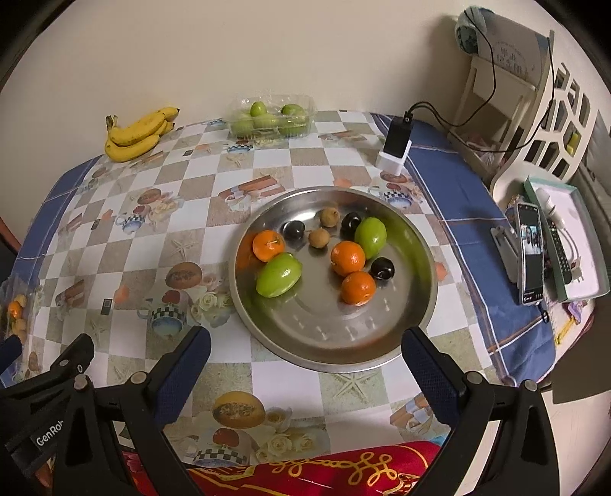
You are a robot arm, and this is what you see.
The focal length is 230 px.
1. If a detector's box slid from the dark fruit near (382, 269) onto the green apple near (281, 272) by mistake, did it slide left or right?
left
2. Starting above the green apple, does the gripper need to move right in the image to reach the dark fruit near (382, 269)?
yes
